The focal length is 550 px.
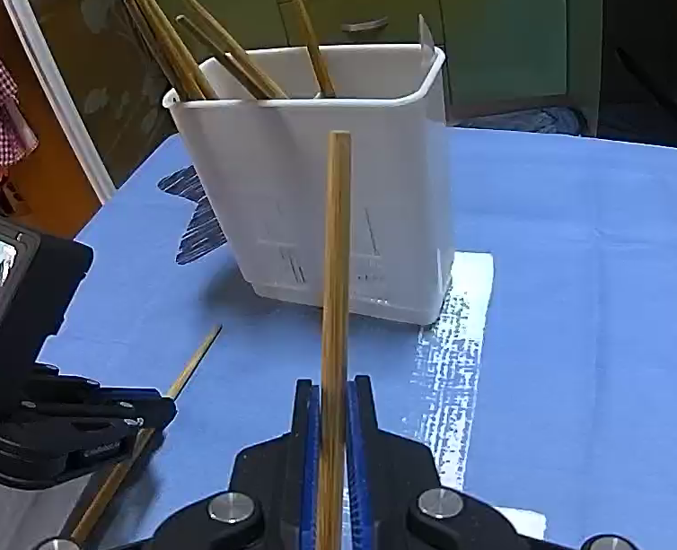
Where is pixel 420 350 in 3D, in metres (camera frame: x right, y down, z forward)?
(0.049, 0.045, 0.329)

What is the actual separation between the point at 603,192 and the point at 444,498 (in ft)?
1.239

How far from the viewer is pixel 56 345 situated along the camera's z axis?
0.390 meters

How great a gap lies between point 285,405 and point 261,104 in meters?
0.172

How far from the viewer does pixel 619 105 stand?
4.175 ft

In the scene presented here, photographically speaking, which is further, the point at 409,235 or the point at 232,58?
the point at 409,235

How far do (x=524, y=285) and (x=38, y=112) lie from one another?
1.194 meters

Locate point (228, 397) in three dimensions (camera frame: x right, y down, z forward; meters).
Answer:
(-0.067, 0.075, 0.331)

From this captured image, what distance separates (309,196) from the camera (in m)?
0.288

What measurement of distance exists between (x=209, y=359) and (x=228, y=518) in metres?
0.286

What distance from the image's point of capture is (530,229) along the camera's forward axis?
0.382m

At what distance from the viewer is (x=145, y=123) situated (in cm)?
151.4

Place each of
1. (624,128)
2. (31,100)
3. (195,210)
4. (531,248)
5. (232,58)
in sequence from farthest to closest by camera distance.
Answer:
(624,128) → (31,100) → (195,210) → (531,248) → (232,58)

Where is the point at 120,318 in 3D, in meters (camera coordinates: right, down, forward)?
(-0.166, 0.033, 0.400)

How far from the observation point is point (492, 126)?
173.0cm

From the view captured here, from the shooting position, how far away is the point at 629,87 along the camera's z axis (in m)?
1.174

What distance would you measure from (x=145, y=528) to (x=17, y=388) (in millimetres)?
127

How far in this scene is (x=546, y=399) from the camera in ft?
0.940

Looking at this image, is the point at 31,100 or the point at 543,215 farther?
the point at 31,100

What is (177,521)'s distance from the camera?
7.7 cm

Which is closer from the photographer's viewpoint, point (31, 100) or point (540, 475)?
point (540, 475)

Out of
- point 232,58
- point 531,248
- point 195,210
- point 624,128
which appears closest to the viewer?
point 232,58

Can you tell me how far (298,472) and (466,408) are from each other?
0.718 ft
